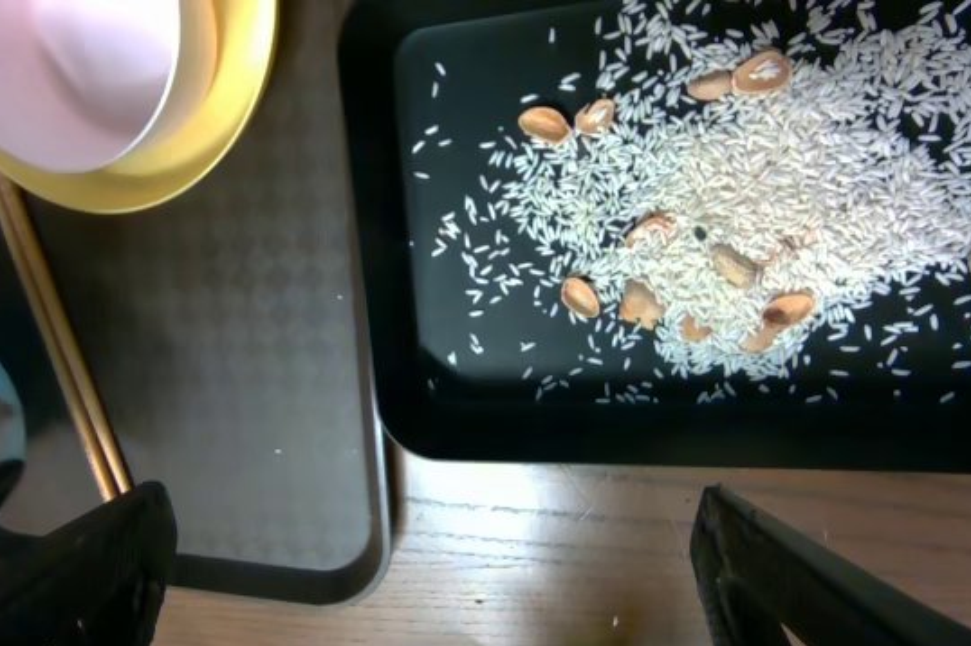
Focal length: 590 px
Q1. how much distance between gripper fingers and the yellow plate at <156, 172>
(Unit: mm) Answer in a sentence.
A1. The gap between the jaw tips and the yellow plate at <156, 172> is about 240 millimeters.

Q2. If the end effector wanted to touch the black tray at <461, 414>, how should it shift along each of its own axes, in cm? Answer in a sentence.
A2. The TCP reaches the black tray at <461, 414> after a tool-frame translation of 1.5 centimeters right, 8.3 centimeters down and 16.2 centimeters forward.

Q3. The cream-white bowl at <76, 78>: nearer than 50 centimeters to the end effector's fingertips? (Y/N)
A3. Y

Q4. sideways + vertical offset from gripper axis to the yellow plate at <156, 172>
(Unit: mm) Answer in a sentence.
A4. The in-plane displacement from the gripper axis to the yellow plate at <156, 172> amounts to 127 millimeters left and 22 millimeters up.

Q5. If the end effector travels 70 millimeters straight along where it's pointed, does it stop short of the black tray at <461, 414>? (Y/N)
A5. Y

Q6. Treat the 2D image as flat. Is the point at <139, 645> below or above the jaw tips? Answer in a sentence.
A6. In the 2D image, the point at <139, 645> is below the jaw tips.

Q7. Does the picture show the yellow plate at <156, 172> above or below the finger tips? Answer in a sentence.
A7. In the picture, the yellow plate at <156, 172> is above the finger tips.

